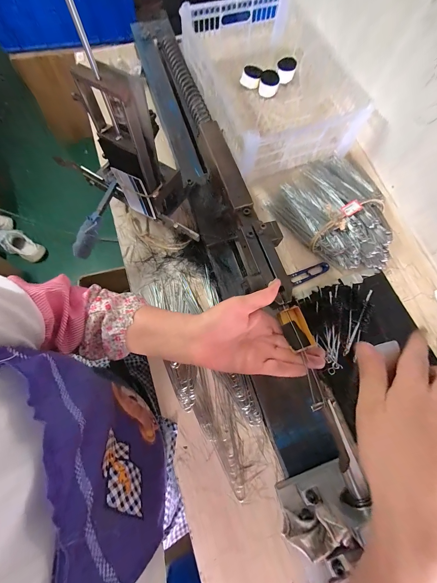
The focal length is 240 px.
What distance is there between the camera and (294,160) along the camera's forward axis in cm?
53.9

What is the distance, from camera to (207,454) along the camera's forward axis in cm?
38.0

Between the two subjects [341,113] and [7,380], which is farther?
[341,113]

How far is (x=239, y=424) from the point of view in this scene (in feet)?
1.30

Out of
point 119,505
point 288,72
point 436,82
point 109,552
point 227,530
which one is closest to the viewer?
point 109,552

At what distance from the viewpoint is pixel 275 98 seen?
60.4 centimetres

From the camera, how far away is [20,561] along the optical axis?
13.1 centimetres

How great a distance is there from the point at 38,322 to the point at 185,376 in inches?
8.92

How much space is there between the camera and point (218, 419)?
1.308ft

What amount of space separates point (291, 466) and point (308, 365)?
16.9cm

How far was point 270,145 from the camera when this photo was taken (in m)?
0.46

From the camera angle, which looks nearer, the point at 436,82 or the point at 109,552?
the point at 109,552

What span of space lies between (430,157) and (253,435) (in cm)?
58.9

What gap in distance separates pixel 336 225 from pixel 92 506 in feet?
1.73

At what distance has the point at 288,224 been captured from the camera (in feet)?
1.67

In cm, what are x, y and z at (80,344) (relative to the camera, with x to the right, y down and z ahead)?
(-18.0, 7.0, 30.7)

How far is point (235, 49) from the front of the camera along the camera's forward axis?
0.62 m

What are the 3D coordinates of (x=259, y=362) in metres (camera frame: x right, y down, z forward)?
(0.047, 0.084, 0.279)

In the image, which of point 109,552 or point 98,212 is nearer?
point 109,552

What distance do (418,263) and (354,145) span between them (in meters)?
0.30

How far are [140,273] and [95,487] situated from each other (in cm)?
34.0

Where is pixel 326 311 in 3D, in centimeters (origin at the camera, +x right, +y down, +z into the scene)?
(18.1, 3.5, 40.9)

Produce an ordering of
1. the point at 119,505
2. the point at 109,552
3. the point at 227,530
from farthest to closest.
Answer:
the point at 227,530, the point at 119,505, the point at 109,552
